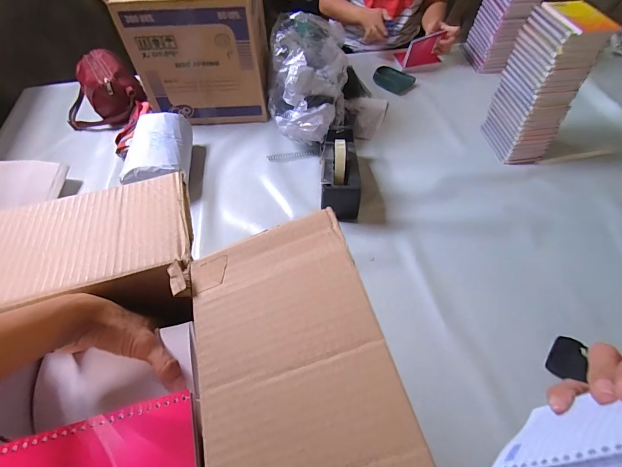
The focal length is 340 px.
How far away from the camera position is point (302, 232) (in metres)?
0.299

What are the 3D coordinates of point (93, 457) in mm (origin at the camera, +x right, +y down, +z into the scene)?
(-147, 151, 228)

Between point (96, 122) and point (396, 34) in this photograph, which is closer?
point (96, 122)

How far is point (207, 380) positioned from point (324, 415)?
0.302 ft

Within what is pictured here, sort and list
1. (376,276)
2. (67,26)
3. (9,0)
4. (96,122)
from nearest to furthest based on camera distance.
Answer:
(376,276), (96,122), (9,0), (67,26)

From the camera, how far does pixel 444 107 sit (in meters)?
0.902

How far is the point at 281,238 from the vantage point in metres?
0.300

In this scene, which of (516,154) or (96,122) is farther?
(96,122)

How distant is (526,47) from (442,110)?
0.775 ft

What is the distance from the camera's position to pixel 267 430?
225 millimetres

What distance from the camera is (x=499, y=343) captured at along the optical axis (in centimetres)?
54.3

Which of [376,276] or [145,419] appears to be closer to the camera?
[145,419]

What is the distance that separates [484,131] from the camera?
0.815 metres

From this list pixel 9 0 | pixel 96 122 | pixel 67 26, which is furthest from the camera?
pixel 67 26

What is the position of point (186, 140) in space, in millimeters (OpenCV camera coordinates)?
(-280, -208, 759)

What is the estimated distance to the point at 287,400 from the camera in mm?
232

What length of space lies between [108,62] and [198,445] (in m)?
0.953

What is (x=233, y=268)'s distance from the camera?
29.9 cm

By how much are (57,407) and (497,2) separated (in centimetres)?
118.0

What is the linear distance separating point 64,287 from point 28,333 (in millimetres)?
74

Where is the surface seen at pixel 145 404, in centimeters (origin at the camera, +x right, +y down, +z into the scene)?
(-12.1, 12.5, 24.7)

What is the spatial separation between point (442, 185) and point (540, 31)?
0.329 meters

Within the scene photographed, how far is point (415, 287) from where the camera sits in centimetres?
61.2
